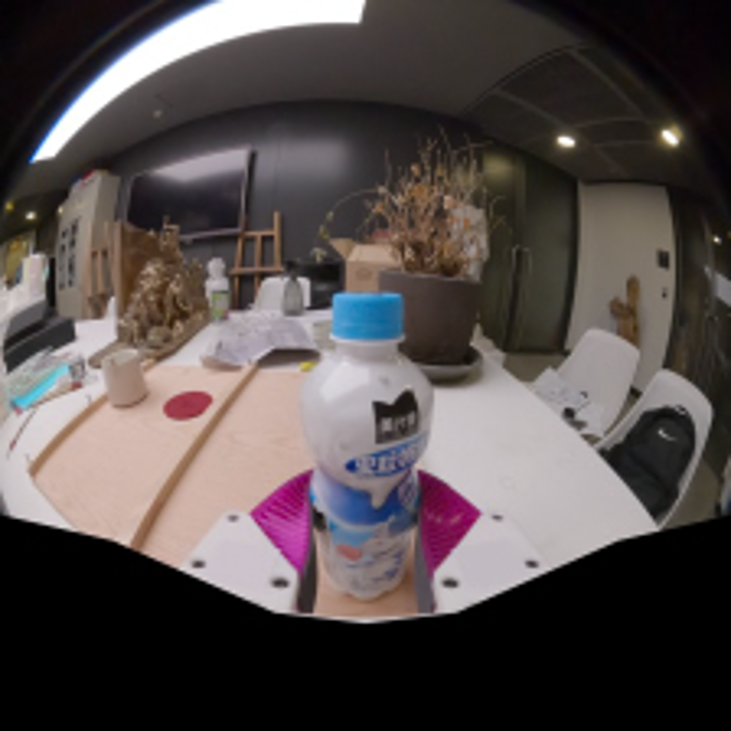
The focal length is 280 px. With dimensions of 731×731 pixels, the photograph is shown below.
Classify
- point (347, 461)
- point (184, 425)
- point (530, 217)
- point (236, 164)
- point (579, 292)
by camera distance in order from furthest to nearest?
point (579, 292), point (530, 217), point (236, 164), point (184, 425), point (347, 461)

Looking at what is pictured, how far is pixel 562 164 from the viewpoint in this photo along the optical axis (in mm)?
2282

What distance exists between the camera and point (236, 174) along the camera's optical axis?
196.4cm

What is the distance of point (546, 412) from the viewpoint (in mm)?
447

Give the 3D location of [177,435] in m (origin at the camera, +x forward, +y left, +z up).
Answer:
(0.321, 0.262, -0.099)

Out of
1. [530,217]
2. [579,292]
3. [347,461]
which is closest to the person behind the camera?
[347,461]

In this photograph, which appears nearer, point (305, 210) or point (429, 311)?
point (429, 311)

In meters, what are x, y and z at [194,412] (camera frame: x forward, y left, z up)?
(0.375, 0.266, -0.075)

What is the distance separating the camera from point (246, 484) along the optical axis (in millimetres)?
263

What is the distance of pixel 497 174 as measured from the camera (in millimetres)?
2450

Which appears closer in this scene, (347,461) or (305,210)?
(347,461)

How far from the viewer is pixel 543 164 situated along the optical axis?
2.414 metres

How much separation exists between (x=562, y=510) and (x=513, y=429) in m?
0.180

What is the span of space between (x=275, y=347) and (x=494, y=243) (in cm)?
297.2

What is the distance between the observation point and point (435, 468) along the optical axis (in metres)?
0.317

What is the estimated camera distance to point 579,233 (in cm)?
275.0

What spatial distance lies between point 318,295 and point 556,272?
3.014 metres

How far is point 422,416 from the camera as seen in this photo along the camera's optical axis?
0.098m

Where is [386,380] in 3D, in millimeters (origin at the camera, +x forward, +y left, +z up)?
(94, -6, -5)

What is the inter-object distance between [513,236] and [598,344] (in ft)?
7.760

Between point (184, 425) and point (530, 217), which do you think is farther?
point (530, 217)

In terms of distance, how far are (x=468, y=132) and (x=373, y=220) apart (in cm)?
164.2

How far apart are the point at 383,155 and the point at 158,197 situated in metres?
2.301
